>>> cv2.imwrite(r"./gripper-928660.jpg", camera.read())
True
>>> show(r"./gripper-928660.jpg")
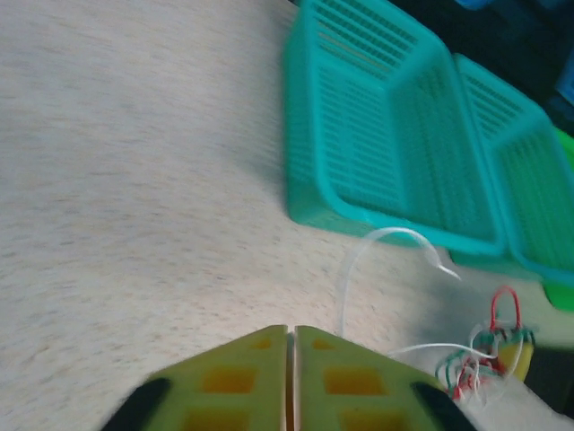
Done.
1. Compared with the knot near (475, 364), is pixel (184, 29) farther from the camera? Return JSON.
{"estimate": true}
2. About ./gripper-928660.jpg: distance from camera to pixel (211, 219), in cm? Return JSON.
{"estimate_cm": 33.2}
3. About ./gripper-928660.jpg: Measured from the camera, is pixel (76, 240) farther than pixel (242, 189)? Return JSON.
{"estimate": false}
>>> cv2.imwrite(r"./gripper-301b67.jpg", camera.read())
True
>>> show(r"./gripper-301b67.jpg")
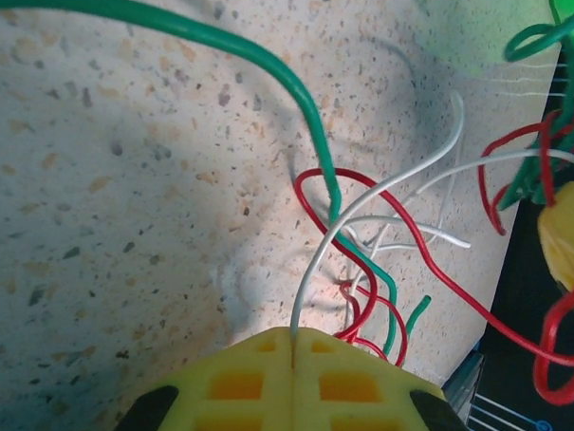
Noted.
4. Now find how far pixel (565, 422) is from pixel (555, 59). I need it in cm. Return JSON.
{"estimate_cm": 44.4}
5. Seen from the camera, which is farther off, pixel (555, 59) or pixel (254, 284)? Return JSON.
{"estimate": "pixel (555, 59)"}
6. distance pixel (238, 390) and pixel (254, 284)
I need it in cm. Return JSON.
{"estimate_cm": 3.2}
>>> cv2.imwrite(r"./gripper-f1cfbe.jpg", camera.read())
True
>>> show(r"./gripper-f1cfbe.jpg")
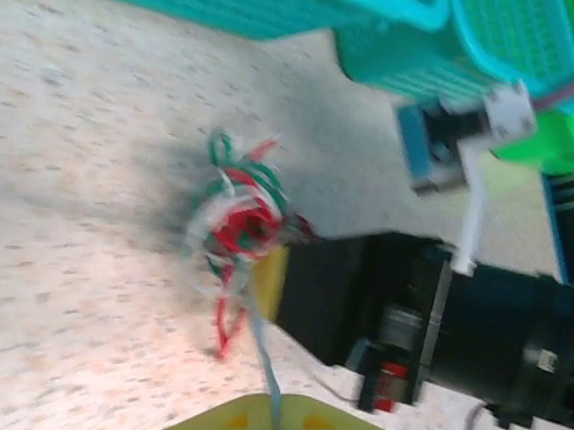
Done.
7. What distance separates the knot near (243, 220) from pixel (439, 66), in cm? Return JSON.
{"estimate_cm": 18.8}
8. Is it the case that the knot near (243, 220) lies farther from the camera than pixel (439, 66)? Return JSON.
{"estimate": false}
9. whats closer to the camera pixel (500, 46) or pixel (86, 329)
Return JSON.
{"estimate": "pixel (86, 329)"}
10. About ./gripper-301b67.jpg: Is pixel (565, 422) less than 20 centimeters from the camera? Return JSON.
{"estimate": false}
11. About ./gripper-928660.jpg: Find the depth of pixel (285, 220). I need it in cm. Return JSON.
{"estimate_cm": 37.7}
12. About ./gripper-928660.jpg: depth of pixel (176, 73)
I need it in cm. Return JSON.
{"estimate_cm": 37.6}
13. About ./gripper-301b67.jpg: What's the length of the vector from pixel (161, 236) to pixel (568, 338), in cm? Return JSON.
{"estimate_cm": 56.8}
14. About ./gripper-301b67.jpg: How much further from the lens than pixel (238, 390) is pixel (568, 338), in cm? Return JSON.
{"estimate_cm": 39.2}
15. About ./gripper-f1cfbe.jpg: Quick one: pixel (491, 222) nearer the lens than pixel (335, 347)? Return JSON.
{"estimate": false}
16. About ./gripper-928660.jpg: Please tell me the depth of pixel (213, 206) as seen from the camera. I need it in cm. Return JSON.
{"estimate_cm": 33.8}
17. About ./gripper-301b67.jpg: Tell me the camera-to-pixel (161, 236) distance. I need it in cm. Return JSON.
{"estimate_cm": 7.4}
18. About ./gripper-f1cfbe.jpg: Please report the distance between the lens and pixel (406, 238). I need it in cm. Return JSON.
{"estimate_cm": 22.5}
